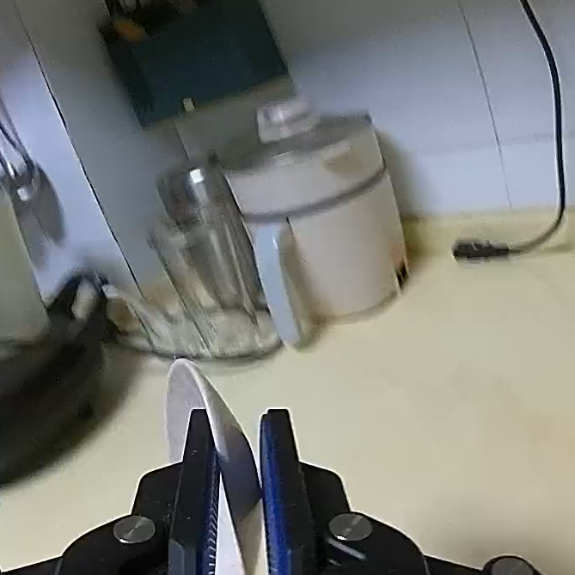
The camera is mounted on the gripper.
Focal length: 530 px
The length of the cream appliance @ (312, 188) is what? 23.2 cm
